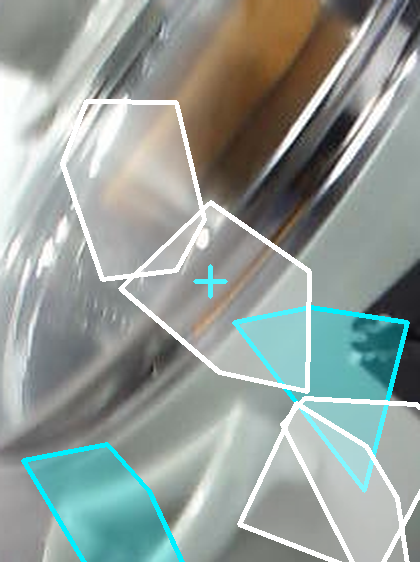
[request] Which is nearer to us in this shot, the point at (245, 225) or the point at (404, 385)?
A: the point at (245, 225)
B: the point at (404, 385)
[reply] B
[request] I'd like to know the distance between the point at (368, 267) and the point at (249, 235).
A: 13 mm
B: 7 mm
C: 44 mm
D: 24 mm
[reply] D
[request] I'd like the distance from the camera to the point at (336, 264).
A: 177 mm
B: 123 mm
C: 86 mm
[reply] A
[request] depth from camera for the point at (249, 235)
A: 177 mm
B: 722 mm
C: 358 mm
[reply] A
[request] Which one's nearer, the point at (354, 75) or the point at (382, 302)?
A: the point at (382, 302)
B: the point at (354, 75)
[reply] A
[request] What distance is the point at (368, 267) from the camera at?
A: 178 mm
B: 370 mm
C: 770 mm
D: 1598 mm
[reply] A
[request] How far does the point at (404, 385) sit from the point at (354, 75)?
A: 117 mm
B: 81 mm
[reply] B
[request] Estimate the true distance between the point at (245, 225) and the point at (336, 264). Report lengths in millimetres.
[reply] 19 mm
